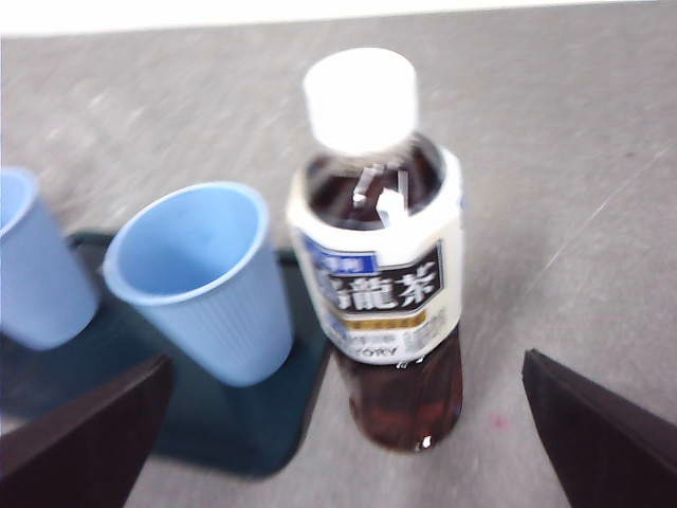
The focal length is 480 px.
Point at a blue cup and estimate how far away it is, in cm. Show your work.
Location: (191, 261)
Edges: (144, 209), (291, 330)
Span in the image = √((291 - 144)² + (330 - 209)²) = 190 px
Real span ≈ 11.2 cm
Distance from the camera = focal length · real span / span in the image = 480 · 11.2 / 190 = 28.3 cm
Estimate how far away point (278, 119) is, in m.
0.500
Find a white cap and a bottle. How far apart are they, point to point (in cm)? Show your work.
White cap: at (361, 89), depth ≈ 14.0 cm
Bottle: at (374, 203), depth ≈ 15.0 cm
Gap in the image plane ≈ 3.3 cm
Depth gap = 15.0 - 14.0 = 1.0 cm
Total distance = √(gap in the image plane² + depth gap²) = √(3.3² + 1.0²) = 3.4 cm
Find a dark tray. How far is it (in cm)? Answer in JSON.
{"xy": [243, 431], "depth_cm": 27.8}
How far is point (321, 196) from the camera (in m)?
0.159
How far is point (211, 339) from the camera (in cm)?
24.9
